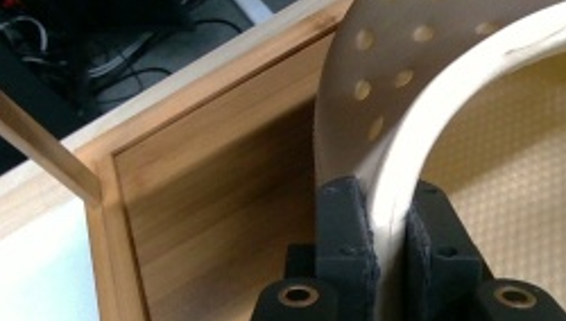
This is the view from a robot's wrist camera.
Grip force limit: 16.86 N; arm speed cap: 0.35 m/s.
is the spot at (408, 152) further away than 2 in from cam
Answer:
yes
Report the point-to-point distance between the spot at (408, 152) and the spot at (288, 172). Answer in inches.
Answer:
5.7 in
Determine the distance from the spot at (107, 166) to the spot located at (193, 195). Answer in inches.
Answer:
2.6 in
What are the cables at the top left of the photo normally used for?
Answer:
Carrying power or data
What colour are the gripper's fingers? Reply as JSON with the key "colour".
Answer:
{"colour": "black"}
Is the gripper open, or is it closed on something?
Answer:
Closed on a white curved edge
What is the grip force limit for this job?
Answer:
16.86 N
